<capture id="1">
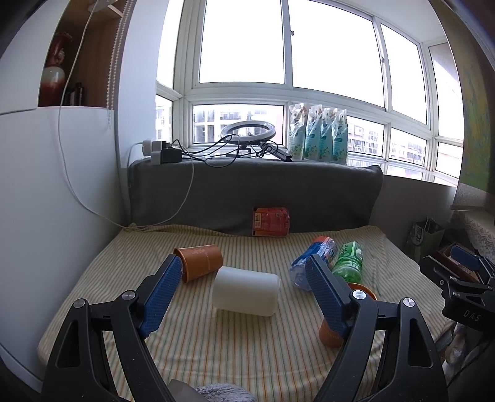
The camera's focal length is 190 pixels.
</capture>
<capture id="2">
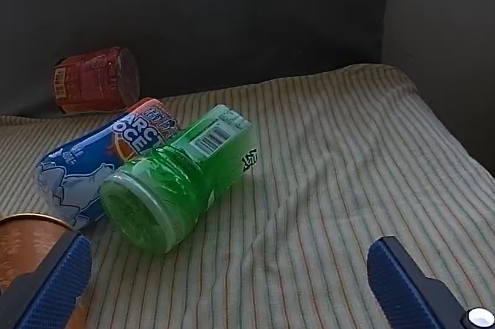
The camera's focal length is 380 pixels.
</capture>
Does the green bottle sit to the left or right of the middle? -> left
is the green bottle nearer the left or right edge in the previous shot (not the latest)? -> right
